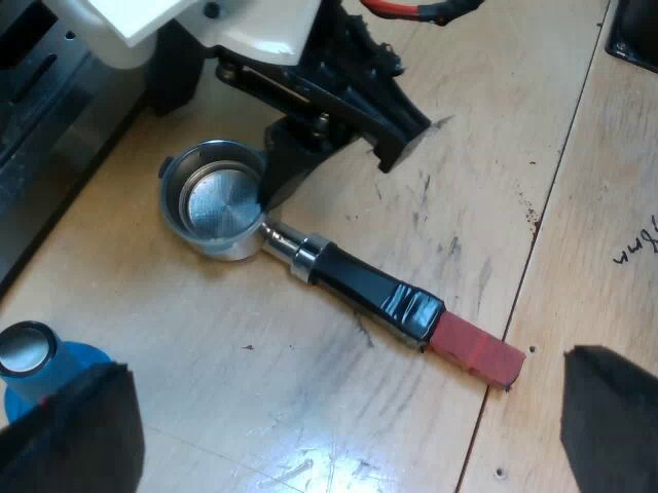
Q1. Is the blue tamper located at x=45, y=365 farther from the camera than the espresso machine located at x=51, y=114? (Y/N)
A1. N

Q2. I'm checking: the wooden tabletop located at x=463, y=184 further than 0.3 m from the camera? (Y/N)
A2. Y

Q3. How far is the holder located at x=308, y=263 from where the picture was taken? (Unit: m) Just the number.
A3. 0.328

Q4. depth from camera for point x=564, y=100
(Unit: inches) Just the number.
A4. 17.2

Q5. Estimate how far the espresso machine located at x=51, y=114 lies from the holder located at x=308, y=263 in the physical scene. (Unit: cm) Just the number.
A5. 14.7

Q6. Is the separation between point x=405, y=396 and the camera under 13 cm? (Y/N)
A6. N

